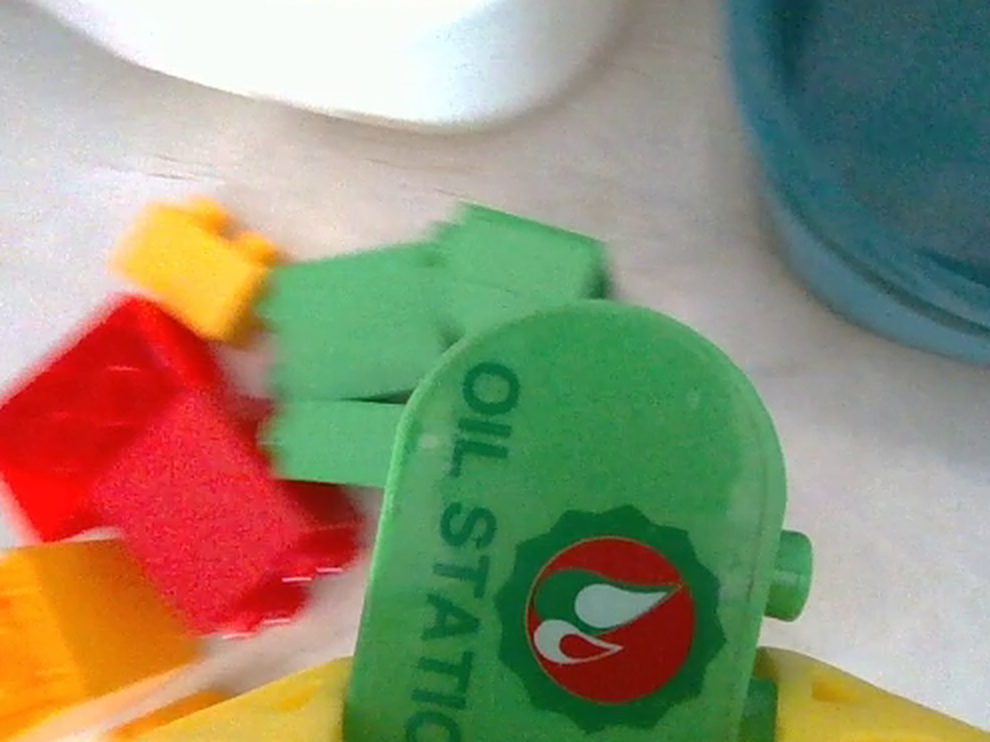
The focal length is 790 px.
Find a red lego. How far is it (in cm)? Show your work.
Pixel: (49, 435)
Endpoints: (9, 493), (196, 336)
Apparent size = √((196 - 9)² + (493 - 336)²) = 244 px
Actual size ≈ 5.1 cm
Distance from the camera = focal length · actual size / apparent size = 790 · 5.1 / 244 = 16.5 cm
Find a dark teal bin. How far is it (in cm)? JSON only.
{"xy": [965, 101], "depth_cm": 16.2}
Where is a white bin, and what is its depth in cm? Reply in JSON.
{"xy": [303, 27], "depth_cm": 11.8}
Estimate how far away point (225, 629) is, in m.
0.149
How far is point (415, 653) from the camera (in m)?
0.076
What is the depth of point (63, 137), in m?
0.197
